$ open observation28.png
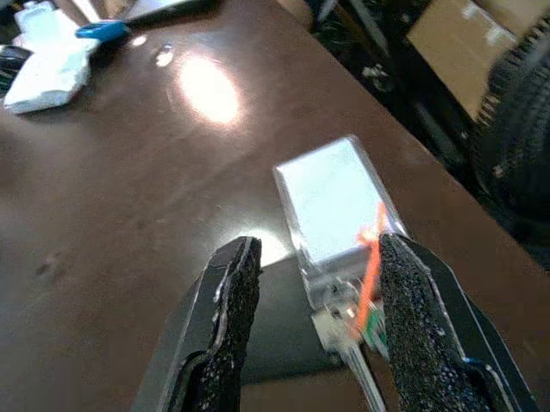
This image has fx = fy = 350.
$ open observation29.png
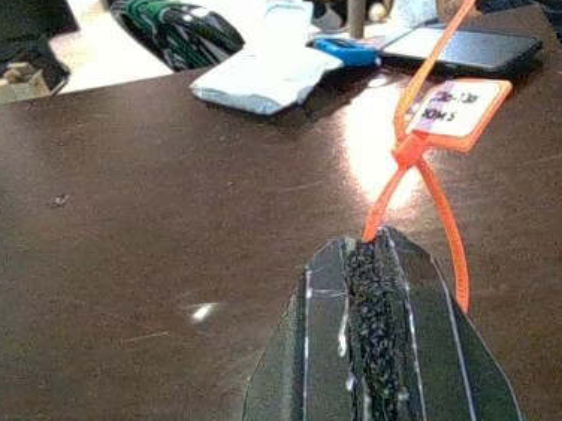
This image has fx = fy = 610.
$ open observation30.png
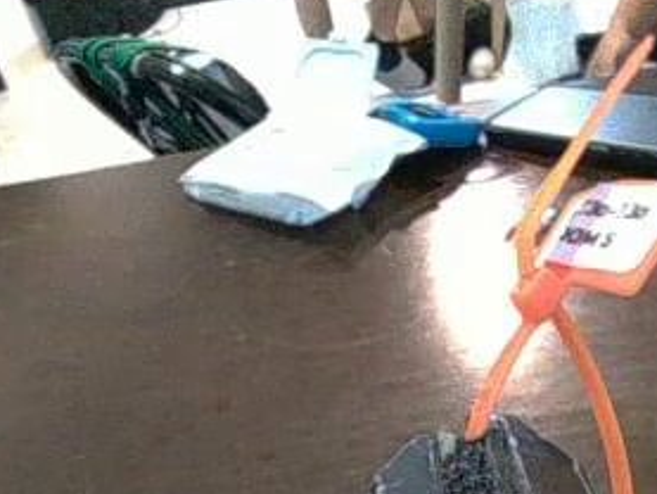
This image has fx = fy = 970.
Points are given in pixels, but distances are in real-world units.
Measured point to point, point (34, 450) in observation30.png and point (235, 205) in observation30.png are 22.0 cm apart.
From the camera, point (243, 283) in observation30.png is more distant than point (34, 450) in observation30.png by 8.8 cm.
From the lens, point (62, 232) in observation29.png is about 51.7 cm away.
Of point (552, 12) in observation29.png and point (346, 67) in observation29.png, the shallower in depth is point (346, 67) in observation29.png.
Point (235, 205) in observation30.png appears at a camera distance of 62.3 cm.
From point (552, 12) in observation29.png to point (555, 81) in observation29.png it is 52.3 cm.
